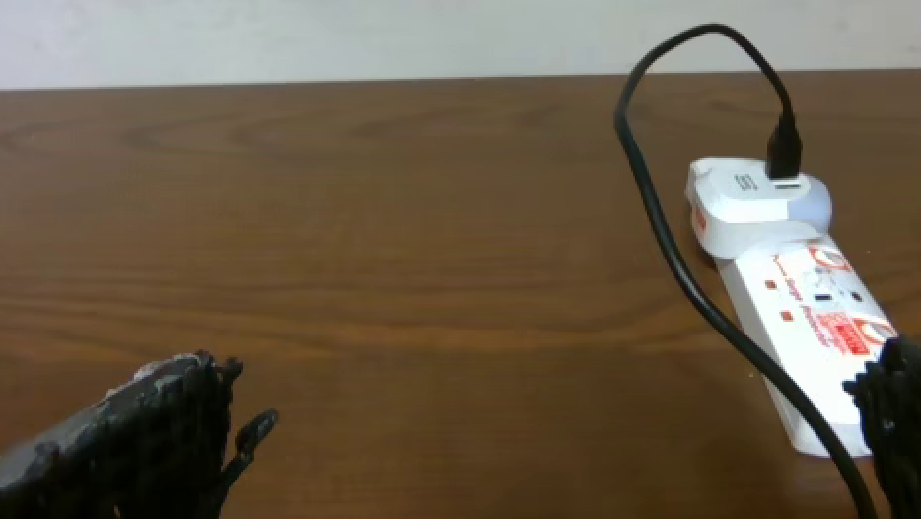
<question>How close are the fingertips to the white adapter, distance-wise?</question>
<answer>24.6 cm</answer>
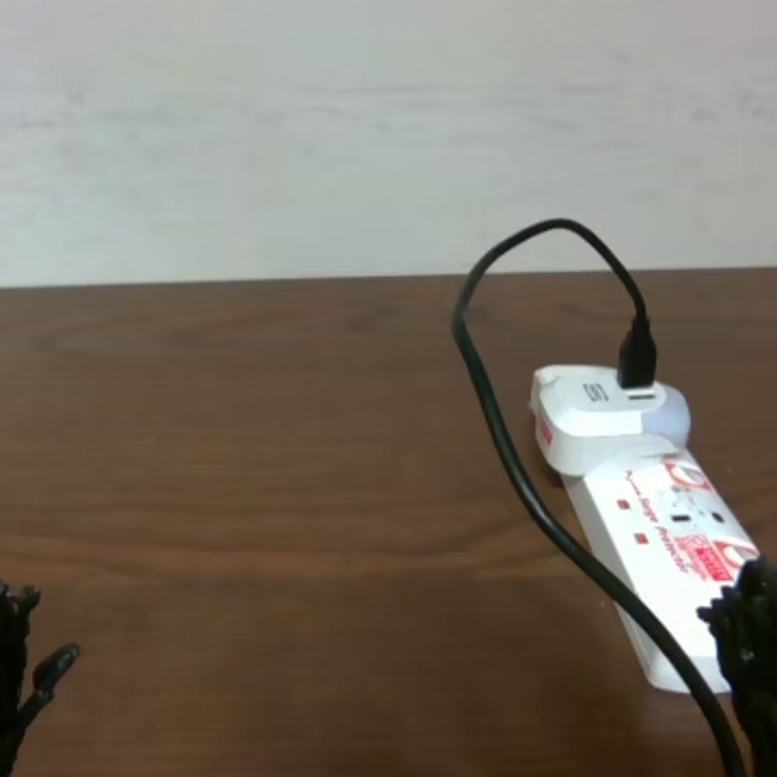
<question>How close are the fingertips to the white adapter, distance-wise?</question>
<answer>24.6 cm</answer>
